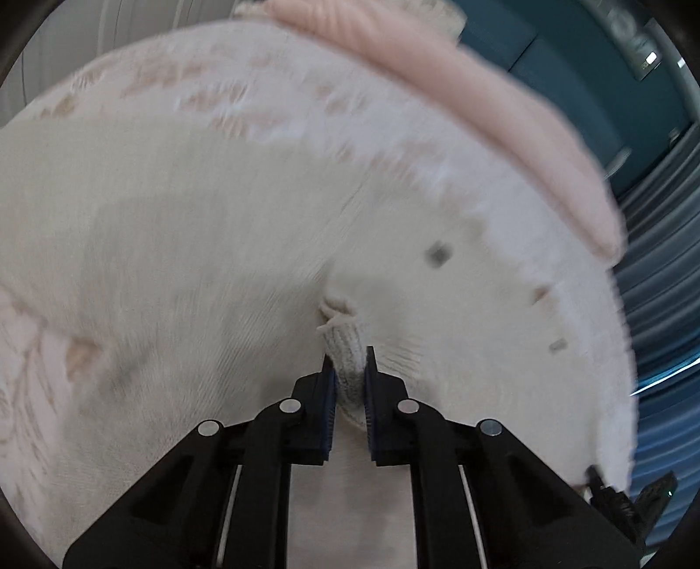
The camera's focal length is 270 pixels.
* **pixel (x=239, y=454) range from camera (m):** 0.063
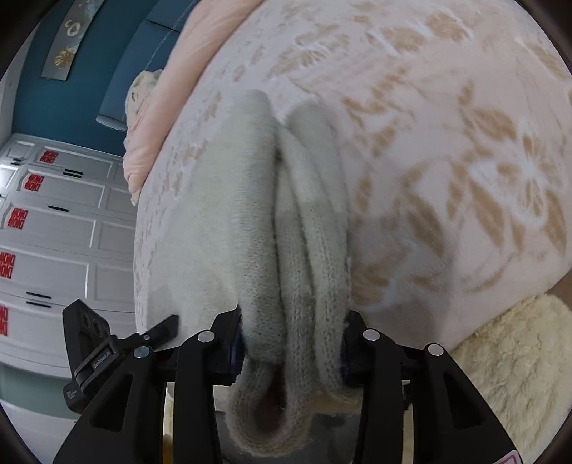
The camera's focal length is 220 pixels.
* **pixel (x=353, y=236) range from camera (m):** 0.145
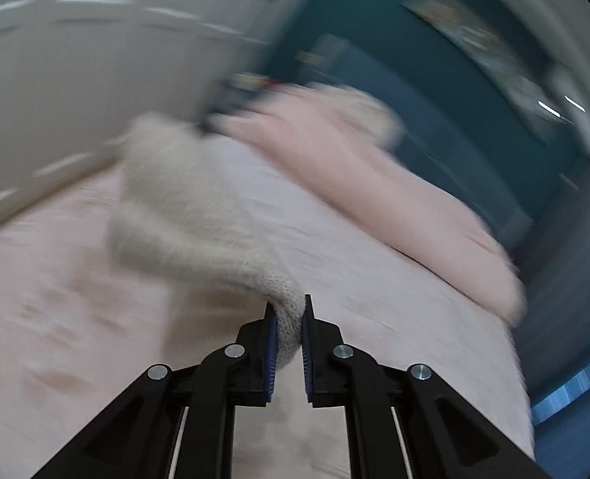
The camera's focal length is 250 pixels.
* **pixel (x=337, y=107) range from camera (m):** 1.048
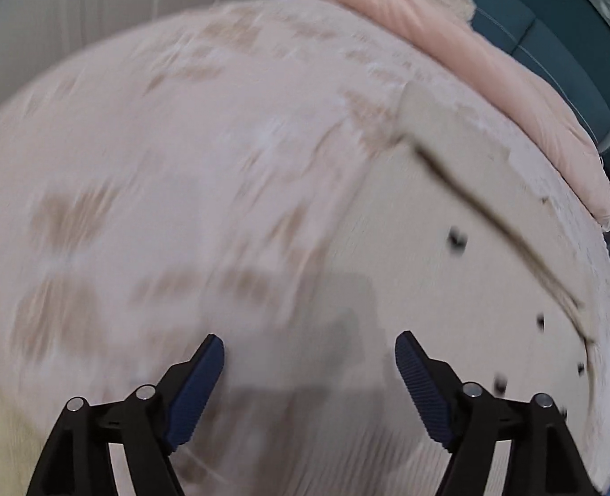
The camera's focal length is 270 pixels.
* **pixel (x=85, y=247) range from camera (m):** 0.119
